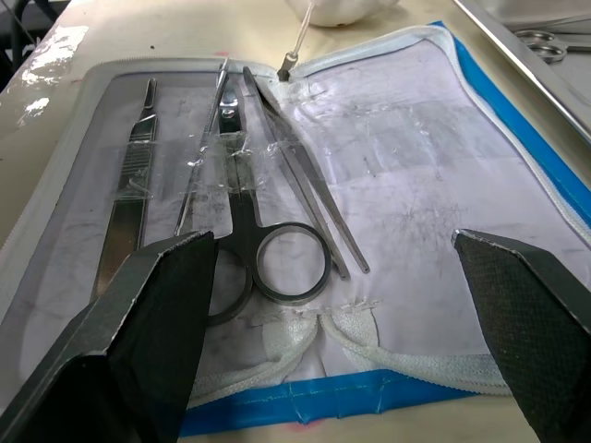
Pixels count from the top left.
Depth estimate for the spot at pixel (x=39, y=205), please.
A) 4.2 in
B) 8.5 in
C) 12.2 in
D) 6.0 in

A

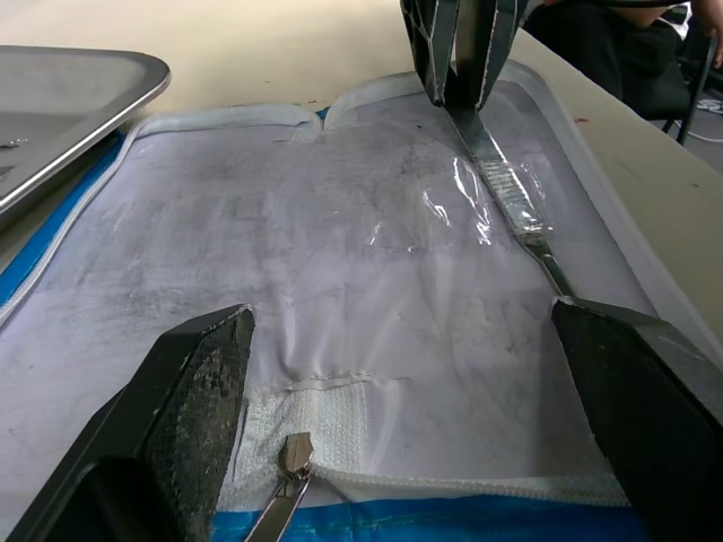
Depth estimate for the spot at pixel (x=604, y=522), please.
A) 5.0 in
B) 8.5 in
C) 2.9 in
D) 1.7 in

C

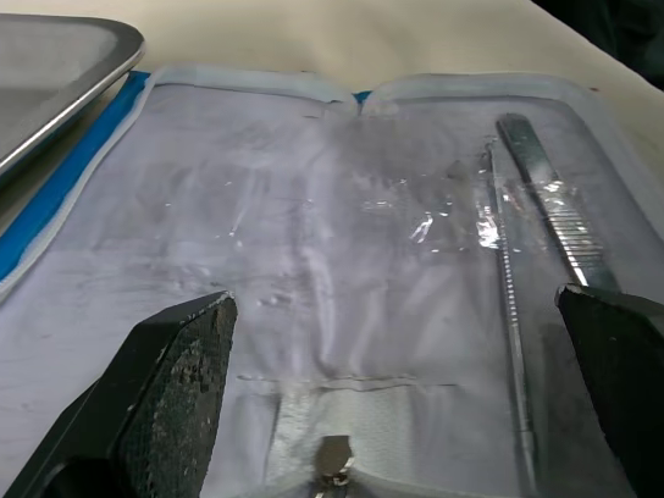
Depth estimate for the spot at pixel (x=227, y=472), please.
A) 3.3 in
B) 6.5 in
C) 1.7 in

A

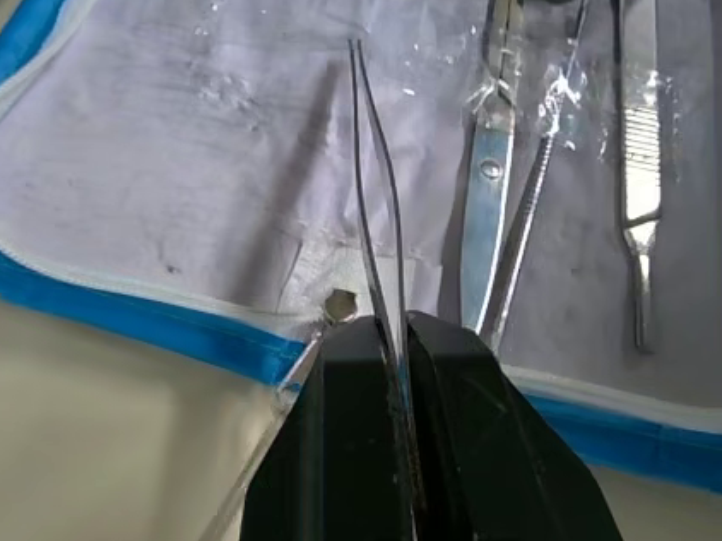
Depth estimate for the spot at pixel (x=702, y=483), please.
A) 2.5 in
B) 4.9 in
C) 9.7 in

B

